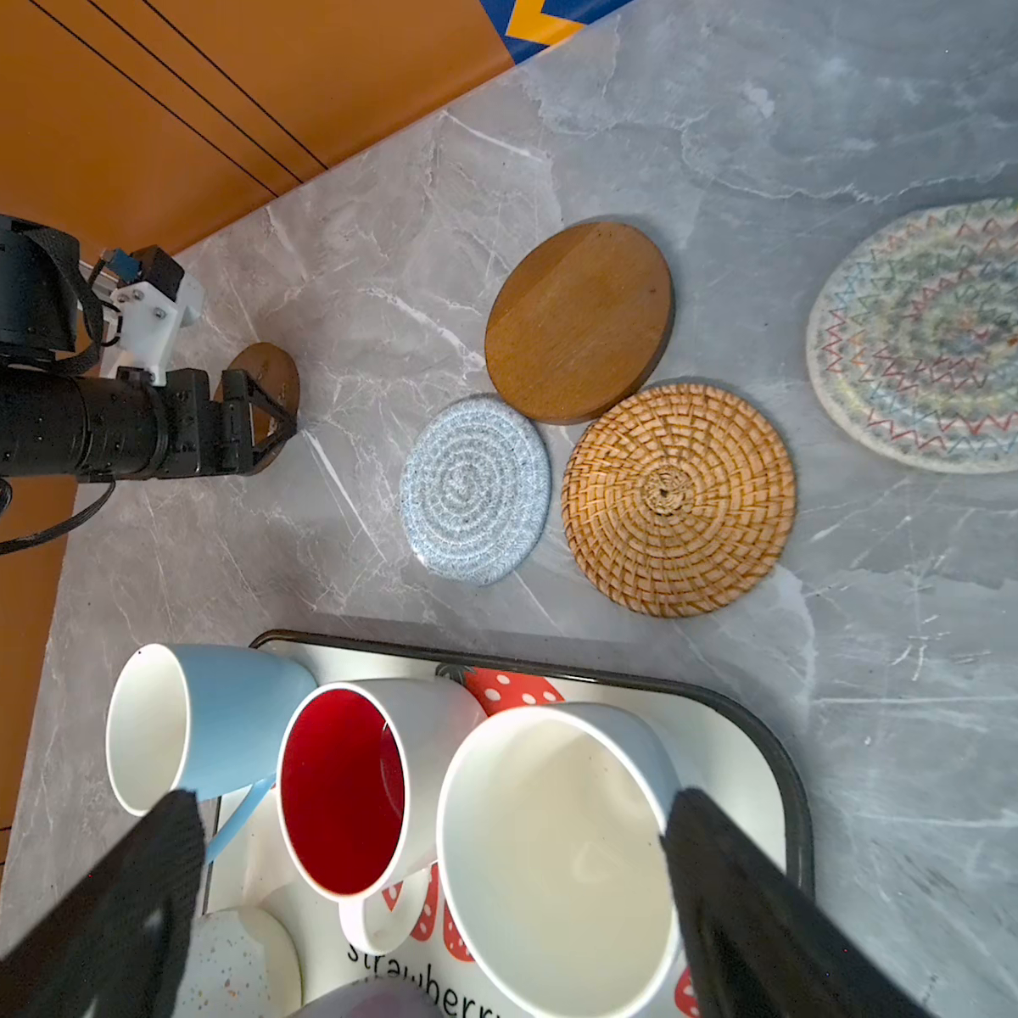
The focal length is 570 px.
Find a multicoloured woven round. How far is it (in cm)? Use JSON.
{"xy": [995, 333], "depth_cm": 21.8}
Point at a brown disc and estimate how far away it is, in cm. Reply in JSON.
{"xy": [576, 333], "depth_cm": 31.8}
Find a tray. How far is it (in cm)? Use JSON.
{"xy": [729, 754], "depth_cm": 23.4}
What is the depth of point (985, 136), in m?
0.236
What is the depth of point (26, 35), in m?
0.438
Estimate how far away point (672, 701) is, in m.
0.247
